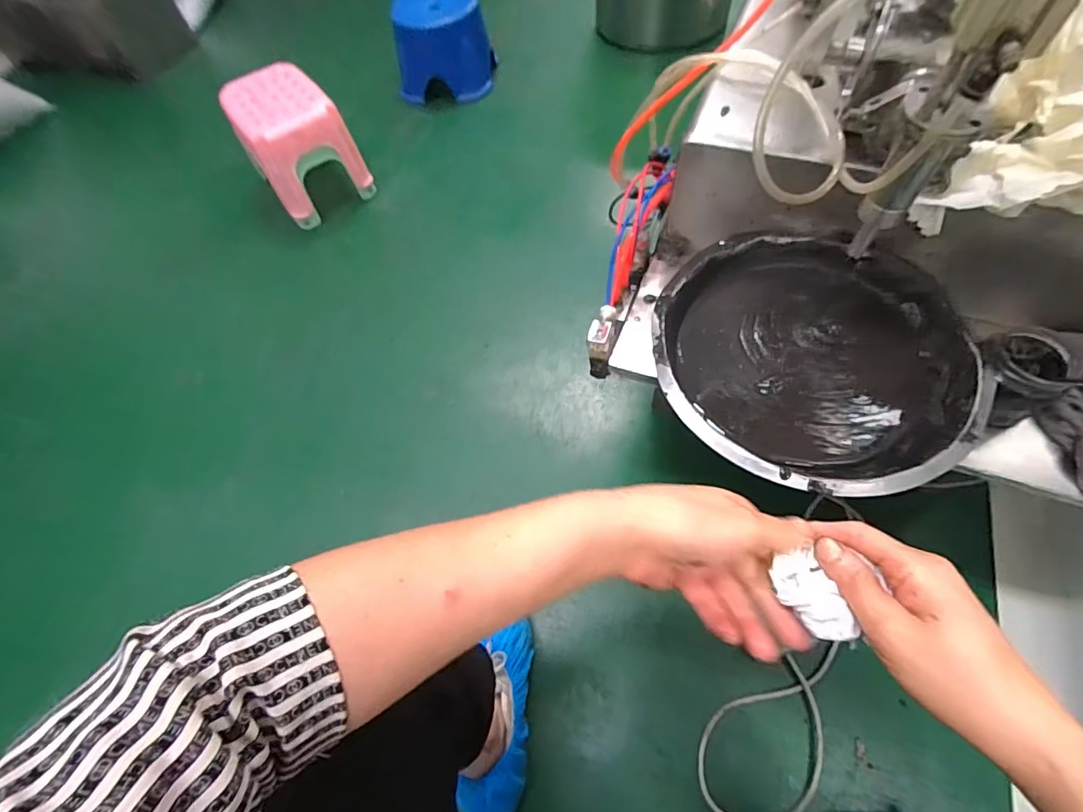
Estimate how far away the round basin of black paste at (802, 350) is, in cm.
44.9
